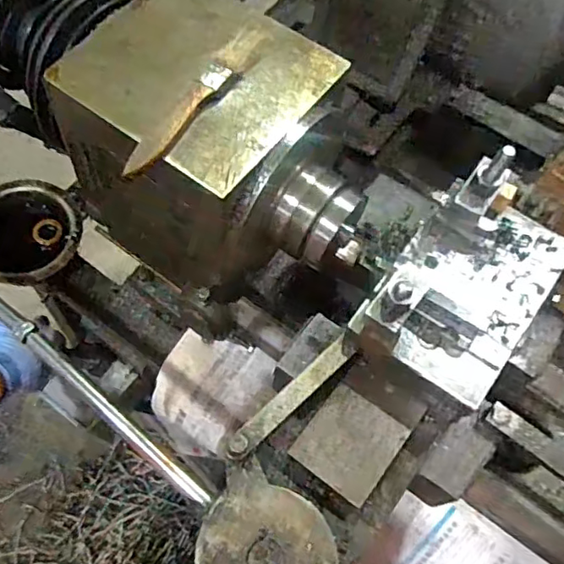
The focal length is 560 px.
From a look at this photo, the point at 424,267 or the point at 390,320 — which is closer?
the point at 390,320

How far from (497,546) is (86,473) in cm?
94.0

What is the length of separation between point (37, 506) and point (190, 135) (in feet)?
3.559

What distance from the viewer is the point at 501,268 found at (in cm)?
48.8

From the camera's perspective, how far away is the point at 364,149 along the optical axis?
26.75 inches

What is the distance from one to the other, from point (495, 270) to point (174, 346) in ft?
1.117

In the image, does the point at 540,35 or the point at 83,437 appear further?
the point at 83,437

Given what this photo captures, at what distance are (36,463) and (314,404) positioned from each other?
101.5cm

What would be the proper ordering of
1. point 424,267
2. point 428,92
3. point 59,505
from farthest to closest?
point 59,505 > point 428,92 > point 424,267

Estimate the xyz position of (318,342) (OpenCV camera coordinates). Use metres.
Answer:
(0.029, 0.054, 0.502)

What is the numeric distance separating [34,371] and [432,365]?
1.291ft

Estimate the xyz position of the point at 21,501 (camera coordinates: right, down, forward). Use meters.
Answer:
(-0.583, 0.490, 1.173)

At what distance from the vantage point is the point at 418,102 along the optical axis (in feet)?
2.297

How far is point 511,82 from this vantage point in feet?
2.057

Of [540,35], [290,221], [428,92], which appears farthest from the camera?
[428,92]

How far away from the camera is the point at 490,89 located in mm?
650

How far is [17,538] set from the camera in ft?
3.713

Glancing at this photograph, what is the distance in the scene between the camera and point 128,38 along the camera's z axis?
429 mm

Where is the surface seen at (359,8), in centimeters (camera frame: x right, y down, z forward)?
(7.2, -26.7, 58.9)

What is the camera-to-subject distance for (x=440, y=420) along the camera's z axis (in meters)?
0.471

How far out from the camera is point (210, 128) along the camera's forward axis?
396 millimetres

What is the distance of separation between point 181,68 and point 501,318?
0.313 metres

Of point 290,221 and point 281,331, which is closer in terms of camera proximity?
point 290,221
